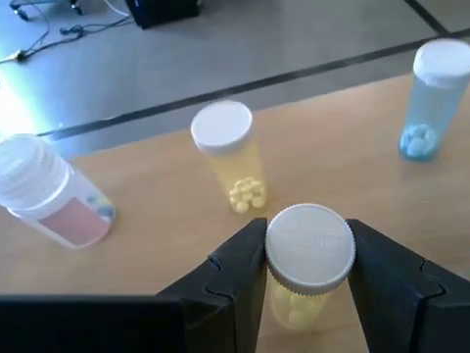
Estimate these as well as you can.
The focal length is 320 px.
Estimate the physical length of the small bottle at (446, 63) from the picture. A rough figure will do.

7 centimetres.

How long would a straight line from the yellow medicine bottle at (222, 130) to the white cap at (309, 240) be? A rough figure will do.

6 centimetres.

